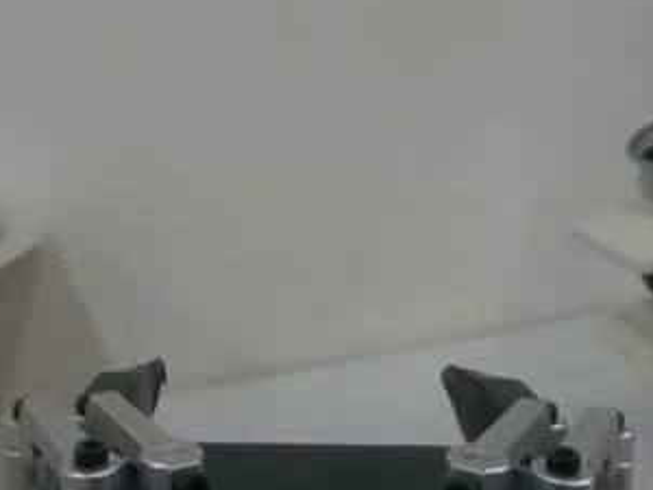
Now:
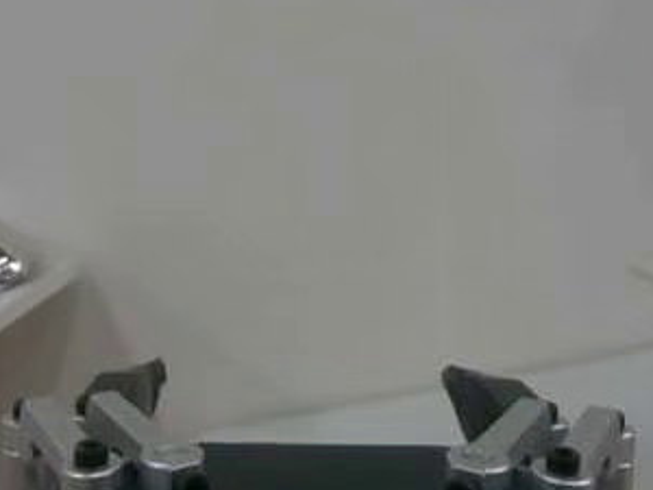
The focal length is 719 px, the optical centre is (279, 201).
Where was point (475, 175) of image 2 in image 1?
[433, 143]
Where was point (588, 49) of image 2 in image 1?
[545, 19]
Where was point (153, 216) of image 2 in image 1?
[115, 182]
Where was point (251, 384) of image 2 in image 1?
[213, 347]
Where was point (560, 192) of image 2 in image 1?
[515, 161]
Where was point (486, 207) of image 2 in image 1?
[443, 175]
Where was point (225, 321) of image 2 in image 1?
[187, 286]
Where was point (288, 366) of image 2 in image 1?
[249, 330]
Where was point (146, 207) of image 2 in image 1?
[108, 173]
